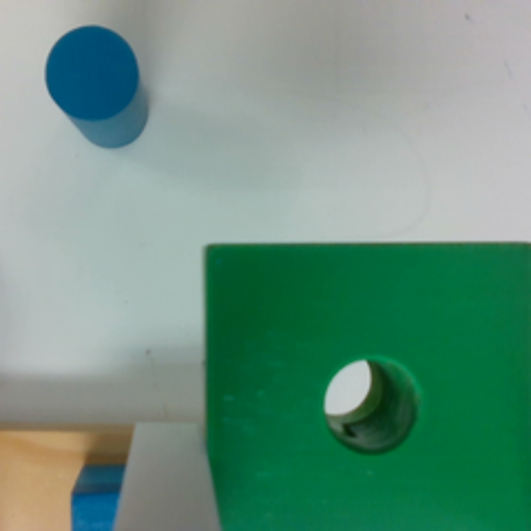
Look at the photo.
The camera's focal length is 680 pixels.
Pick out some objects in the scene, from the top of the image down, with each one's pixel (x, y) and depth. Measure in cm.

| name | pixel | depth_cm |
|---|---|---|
| blue cylinder | [94, 74] | 20.9 |
| blue block | [98, 487] | 23.1 |

